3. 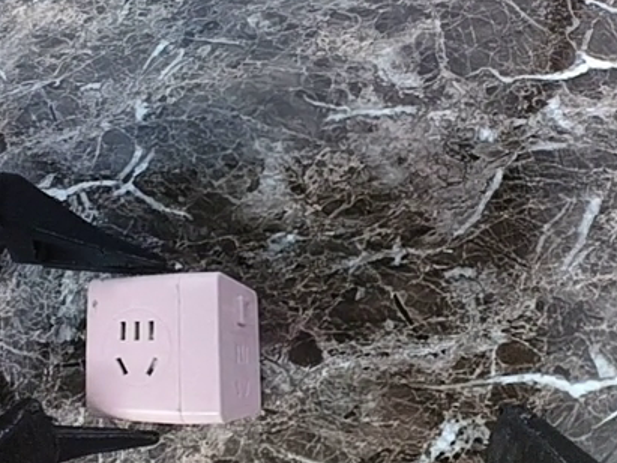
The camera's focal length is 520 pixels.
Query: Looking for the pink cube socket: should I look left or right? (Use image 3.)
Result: left
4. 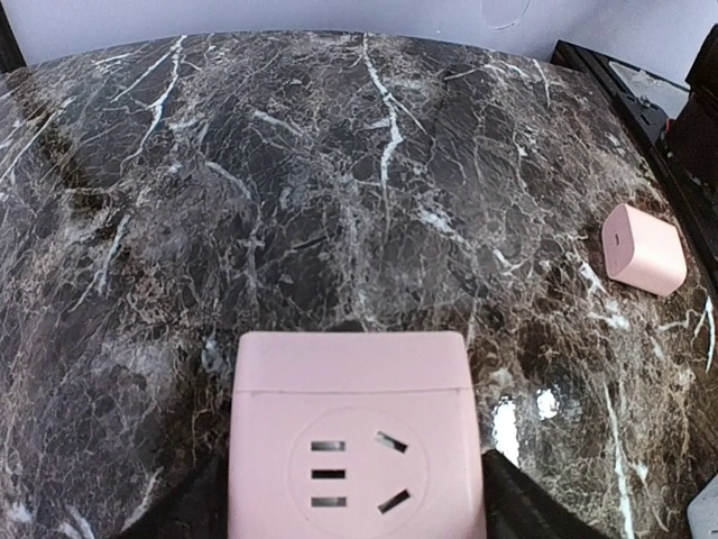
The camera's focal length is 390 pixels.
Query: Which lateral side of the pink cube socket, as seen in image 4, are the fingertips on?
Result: left
